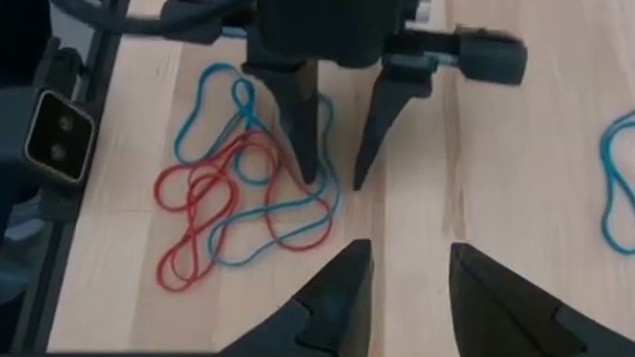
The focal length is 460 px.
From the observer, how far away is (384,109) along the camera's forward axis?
236mm

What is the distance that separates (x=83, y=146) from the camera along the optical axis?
0.291 metres

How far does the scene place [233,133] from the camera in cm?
29.9

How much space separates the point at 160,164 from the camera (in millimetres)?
297

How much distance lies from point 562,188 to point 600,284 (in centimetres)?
6.0

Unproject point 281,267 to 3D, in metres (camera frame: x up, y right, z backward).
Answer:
(-0.051, -0.020, -0.267)

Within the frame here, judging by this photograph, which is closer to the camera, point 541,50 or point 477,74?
point 477,74

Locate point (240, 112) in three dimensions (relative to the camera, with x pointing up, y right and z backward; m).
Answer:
(0.043, -0.048, -0.302)

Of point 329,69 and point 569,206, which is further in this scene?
point 329,69

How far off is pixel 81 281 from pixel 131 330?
0.043m

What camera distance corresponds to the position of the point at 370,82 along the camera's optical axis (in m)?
0.302

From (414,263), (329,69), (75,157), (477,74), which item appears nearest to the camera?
(477,74)

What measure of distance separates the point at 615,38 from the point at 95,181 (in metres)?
0.356

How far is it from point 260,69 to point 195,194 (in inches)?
3.69

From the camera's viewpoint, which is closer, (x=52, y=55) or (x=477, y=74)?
(x=477, y=74)

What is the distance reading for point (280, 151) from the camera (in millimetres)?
291

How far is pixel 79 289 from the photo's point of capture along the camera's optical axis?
0.902ft

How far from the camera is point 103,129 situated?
0.310 m

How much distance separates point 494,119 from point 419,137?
0.051 metres

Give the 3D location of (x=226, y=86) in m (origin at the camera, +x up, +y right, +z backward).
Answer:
(0.061, -0.059, -0.311)

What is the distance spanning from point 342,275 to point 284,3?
0.131 metres

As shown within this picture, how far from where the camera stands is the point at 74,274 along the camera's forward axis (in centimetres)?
27.8

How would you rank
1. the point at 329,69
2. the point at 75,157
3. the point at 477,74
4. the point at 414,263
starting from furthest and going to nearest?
the point at 329,69, the point at 75,157, the point at 414,263, the point at 477,74
